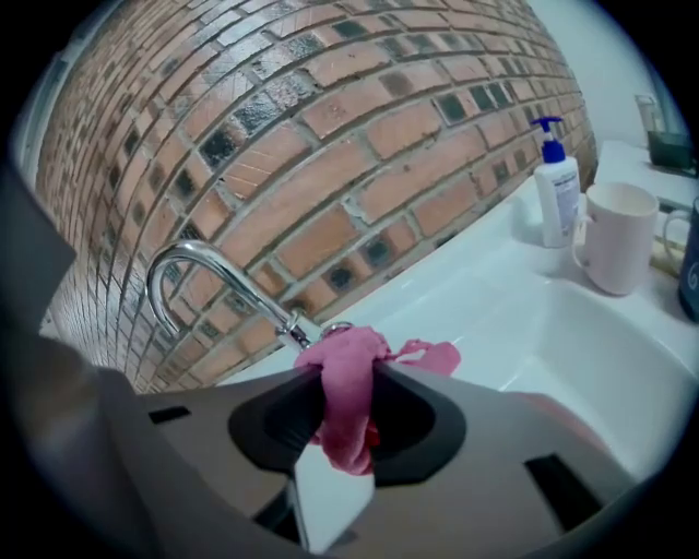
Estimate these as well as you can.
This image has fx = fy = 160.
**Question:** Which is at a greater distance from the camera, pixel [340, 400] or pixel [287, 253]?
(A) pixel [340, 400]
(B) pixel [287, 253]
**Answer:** (B)

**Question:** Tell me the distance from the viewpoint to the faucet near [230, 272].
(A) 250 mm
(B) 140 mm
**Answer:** (B)

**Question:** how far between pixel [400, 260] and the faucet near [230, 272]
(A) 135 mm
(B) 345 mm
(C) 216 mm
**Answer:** (C)

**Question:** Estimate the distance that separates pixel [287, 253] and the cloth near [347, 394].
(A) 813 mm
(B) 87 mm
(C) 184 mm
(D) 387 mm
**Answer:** (C)

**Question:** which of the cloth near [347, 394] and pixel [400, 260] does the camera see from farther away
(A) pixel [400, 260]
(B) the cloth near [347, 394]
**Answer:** (A)

